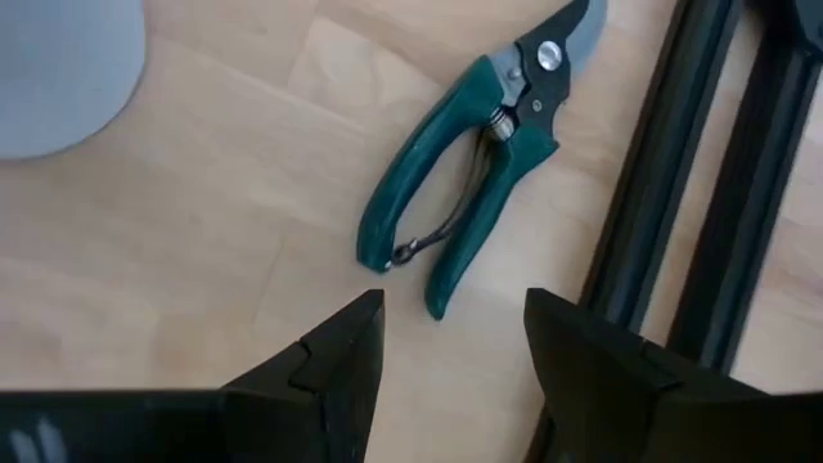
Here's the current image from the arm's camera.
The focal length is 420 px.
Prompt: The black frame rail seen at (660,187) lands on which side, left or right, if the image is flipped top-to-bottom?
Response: Right.

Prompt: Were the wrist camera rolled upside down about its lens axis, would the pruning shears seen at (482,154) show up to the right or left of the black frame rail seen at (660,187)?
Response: Right.

